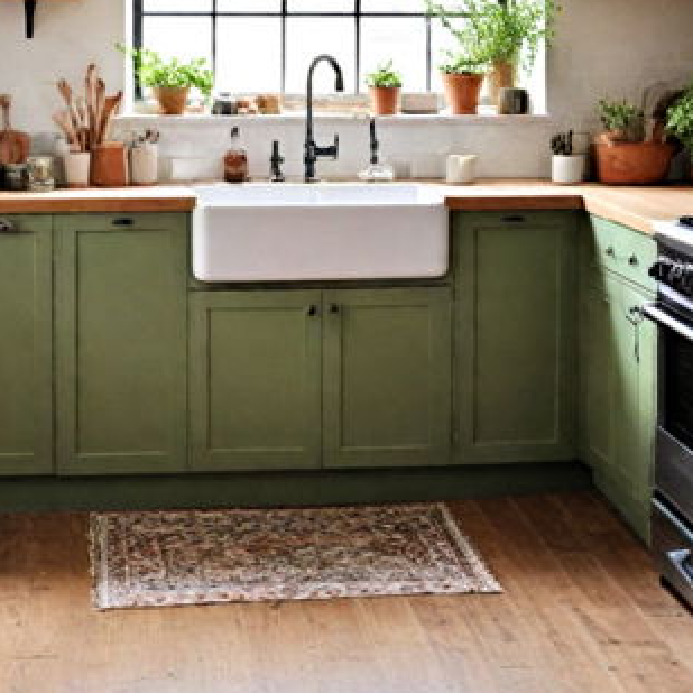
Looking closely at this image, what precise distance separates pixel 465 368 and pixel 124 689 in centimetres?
200

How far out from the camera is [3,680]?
420 centimetres

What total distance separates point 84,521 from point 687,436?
198 cm

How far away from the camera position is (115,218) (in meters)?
5.56

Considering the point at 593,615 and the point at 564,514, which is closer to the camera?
the point at 593,615

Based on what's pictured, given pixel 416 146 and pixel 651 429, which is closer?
pixel 651 429

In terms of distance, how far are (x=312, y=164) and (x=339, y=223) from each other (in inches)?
25.3

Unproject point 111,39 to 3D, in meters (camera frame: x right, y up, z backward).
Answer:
(-0.83, 1.08, -6.11)

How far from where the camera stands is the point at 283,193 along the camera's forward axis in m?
6.01

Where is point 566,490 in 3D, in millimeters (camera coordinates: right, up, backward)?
(732, -475, -5929)

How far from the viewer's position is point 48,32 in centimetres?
607

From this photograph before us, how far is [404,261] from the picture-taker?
18.4 feet

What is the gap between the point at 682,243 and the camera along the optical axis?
459cm

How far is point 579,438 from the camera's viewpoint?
5850 millimetres

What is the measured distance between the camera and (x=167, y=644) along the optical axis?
444cm

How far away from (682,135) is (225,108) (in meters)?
1.61

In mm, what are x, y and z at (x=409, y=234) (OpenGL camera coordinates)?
(200, 358, -5586)

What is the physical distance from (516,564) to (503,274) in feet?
3.49

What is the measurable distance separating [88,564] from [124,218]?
1.12m

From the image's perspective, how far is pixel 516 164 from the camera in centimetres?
638

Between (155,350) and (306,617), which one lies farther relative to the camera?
(155,350)
